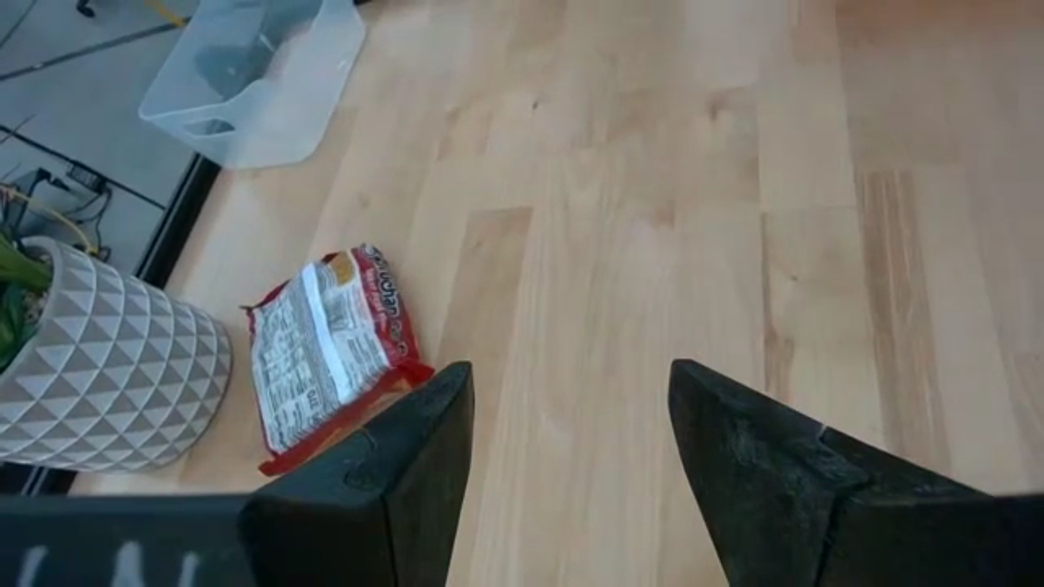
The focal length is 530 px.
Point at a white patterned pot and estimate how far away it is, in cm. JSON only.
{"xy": [115, 380], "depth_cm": 31.1}
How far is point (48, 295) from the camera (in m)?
0.298
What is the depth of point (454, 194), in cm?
38.7
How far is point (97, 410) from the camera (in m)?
0.309
